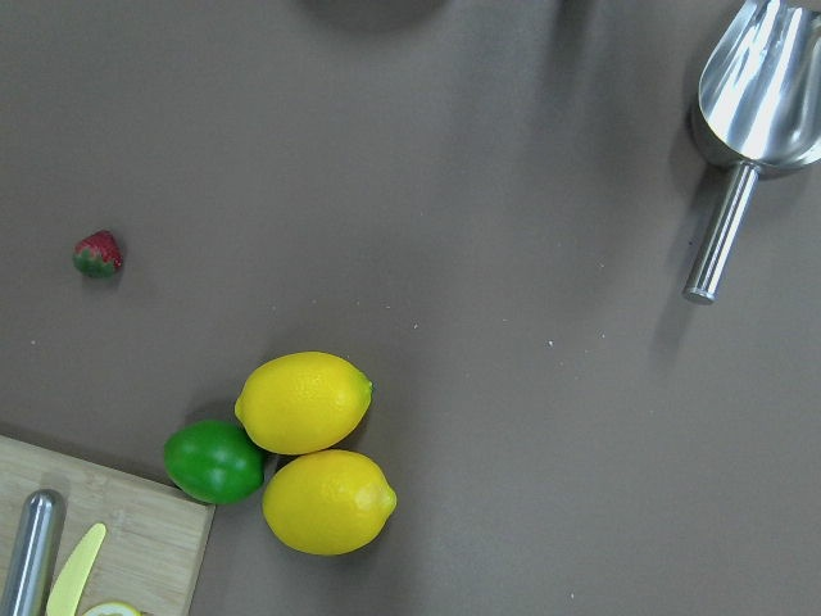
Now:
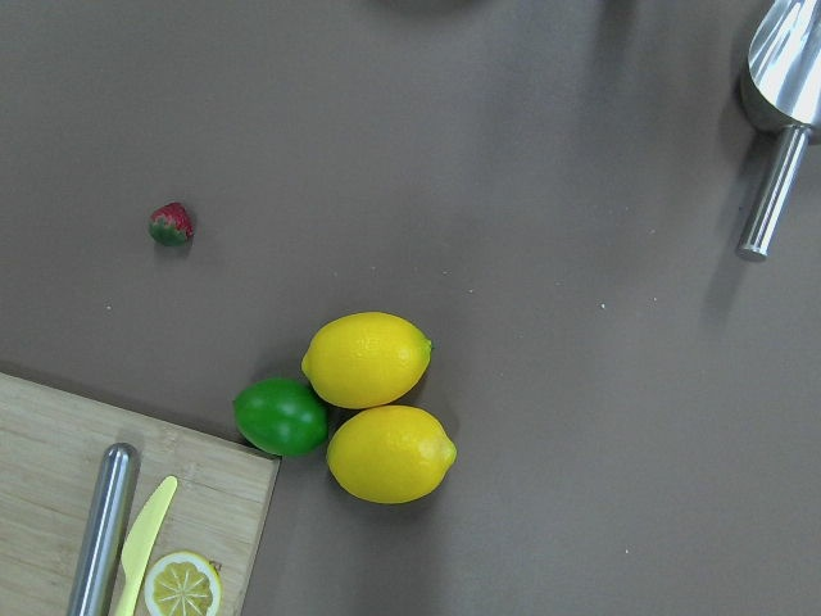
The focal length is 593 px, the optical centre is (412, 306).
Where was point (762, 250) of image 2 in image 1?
[709, 294]
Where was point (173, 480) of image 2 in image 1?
[102, 527]
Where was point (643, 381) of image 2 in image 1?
[591, 421]
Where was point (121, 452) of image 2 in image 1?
[43, 500]
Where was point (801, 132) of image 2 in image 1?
[750, 169]
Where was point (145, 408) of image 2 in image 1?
[73, 449]
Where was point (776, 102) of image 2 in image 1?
[726, 137]
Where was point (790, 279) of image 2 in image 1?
[740, 316]
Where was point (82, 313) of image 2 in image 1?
[5, 348]
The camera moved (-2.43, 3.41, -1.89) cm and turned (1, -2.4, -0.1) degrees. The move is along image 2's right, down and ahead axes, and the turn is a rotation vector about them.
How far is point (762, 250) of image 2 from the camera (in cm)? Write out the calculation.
Match in image 1: (709, 294)
Lens distortion: small
Without the rotation = (709, 294) rotated by (-1, 2.4, 0.1) degrees = (741, 305)
Parallax in y = 305 − 250 = 55 px
Pixels from centre = 305 − 306 = -1 px
Depth = (focal length × move down − pixels from centre × move ahead) ÷ parallax = (593 × 3.41 − (-1) × (-1.89)) ÷ 55 = (2022.13 − 1.89) ÷ 55 = 2020.24 ÷ 55 = 36.7 cm
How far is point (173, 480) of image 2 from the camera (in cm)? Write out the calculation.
Match in image 1: (102, 527)
Lens distortion: small
Without the rotation = (102, 527) rotated by (-1, 2.4, 0.1) degrees = (131, 534)
Parallax in y = 534 − 480 = 54 px
Pixels from centre = 534 − 306 = 228 px
Depth = (focal length × move down − pixels from centre × move ahead) ÷ parallax = (593 × 3.41 − 228 × (-1.89)) ÷ 54 = (2022.13 − (-430.92)) ÷ 54 = 2453.05 ÷ 54 = 45.4 cm
